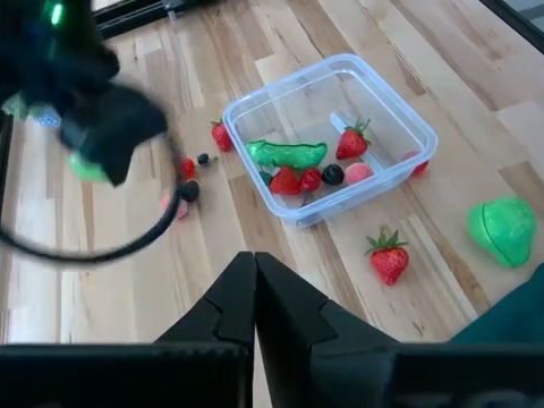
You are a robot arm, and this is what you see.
> Is the elongated green pod located at x=288, y=152 inside 10 centimeters of the manipulator's finger tips?
No.
> Along the gripper's pointing direction, would the red strawberry located at x=390, y=257 lie beyond a 8 centimeters advance?
Yes.
> How far do the fingertips need to slide left or right to match up with the red strawberry located at x=390, y=257 (centimeters)? Roughly is fine. Leave out the unit. Positive means right.
+14
